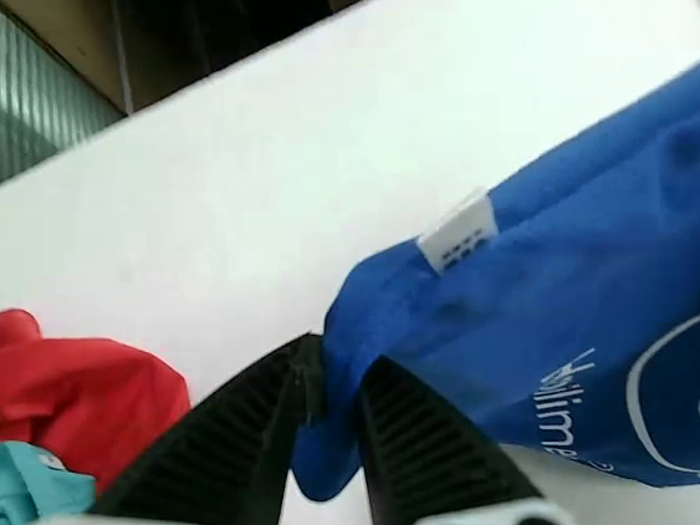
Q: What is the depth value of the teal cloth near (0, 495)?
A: 35.7 cm
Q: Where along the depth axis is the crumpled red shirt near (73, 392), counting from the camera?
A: 41.0 cm
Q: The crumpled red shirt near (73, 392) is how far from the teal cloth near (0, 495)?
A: 7.9 cm
